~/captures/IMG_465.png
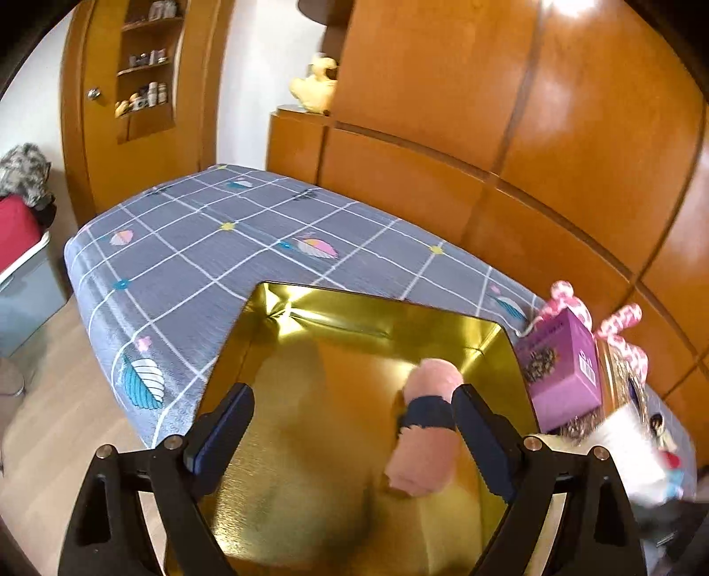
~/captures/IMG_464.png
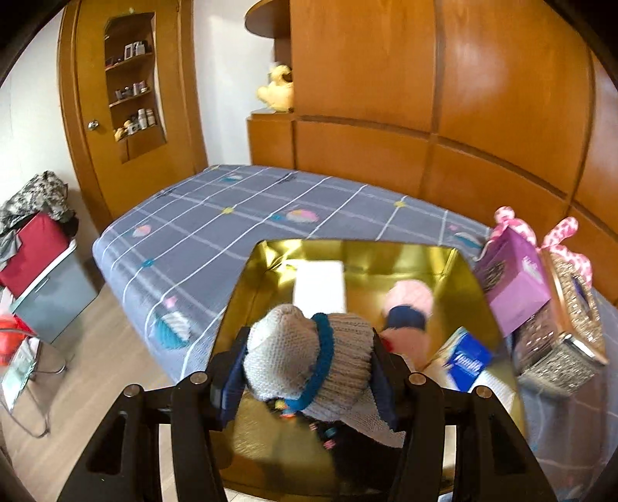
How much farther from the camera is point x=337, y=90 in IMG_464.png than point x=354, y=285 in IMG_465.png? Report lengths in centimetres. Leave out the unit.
11.1
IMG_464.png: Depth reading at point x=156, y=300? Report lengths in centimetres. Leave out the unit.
29.7
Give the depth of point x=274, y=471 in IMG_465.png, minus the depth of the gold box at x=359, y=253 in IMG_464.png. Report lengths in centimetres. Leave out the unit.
-12.4
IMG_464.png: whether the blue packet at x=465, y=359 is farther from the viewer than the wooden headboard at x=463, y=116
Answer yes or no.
No
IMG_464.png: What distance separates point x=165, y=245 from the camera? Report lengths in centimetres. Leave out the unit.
40.2
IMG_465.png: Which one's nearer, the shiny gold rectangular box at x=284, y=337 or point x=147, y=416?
point x=147, y=416
